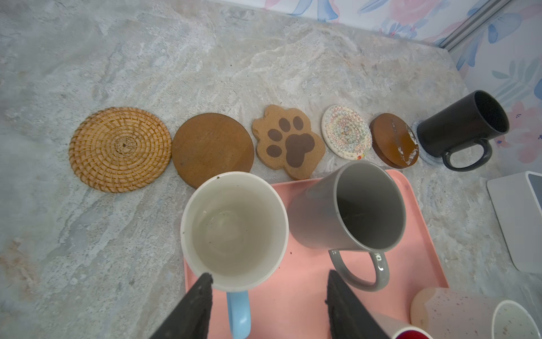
Input: How much does the wrist need to advance for the fingertips to be even with the grey mug at pixel (347, 213)? In m, please. Round it. Digits only.
Output: 0.14
Input: how far left or right do the fingers have to go to be in line with the black mug at pixel (473, 120)
In m, please. Round it. Digits only. Use signs: + is right.
Output: 0.35
Input: which way in the cam pic up or down so the jaws face the rattan coaster at pixel (121, 141)
Output: up
Input: How far away from the viewer does the brown round coaster at pixel (213, 147) sit? In m, please. Round it. Digits only.
Output: 0.26
Input: In this picture, how far from the camera is the rattan coaster at pixel (121, 141)? In m, please. Round it. Digits only.
Output: 0.24
